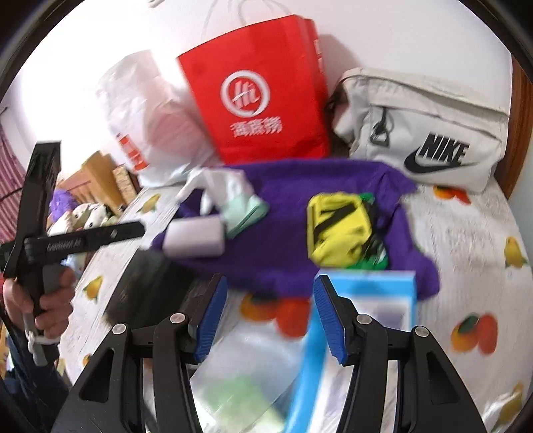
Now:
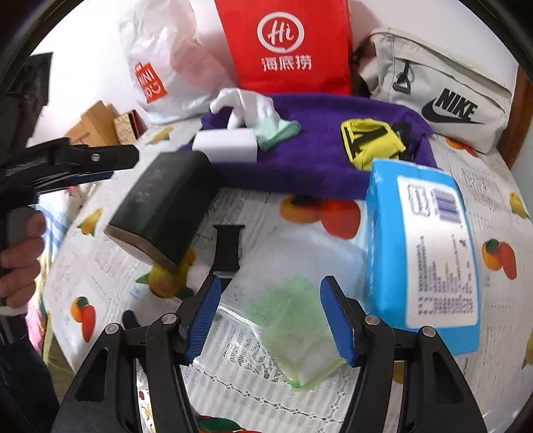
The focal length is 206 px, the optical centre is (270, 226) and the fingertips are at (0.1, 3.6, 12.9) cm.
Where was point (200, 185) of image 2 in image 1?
[172, 282]
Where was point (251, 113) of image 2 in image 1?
[221, 195]
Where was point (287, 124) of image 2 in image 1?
[255, 205]
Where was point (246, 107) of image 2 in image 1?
[215, 188]
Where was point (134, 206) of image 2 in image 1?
[120, 303]
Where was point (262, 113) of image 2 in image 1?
[231, 192]
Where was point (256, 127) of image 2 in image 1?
[225, 211]
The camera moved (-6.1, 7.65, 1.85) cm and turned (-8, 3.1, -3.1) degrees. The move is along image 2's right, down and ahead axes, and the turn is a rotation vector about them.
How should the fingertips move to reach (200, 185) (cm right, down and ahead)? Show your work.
Match in image 1: (172, 282)
Lens distortion: too large to triangulate
Estimated depth ≈ 20.4 cm
Right of the camera ≈ -7.5 cm
Down from the camera ≈ -4.3 cm
From the fingertips = (right, down, depth) − fingertips = (-7.5, -4.3, 20.4) − (0.1, 3.6, 12.9) = (-7.6, -7.9, 7.5) cm
Between the fingers? no
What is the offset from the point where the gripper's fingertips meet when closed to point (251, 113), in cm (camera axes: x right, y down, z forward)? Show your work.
Match in image 1: (221, 195)
Lens distortion: too large to triangulate
Estimated depth ≈ 28.5 cm
Right of the camera ≈ -3.0 cm
Down from the camera ≈ -17.6 cm
From the fingertips = (right, down, depth) − fingertips = (-3.0, -17.6, 28.5) − (0.1, 3.6, 12.9) = (-3.1, -21.2, 15.6) cm
Between the fingers? no
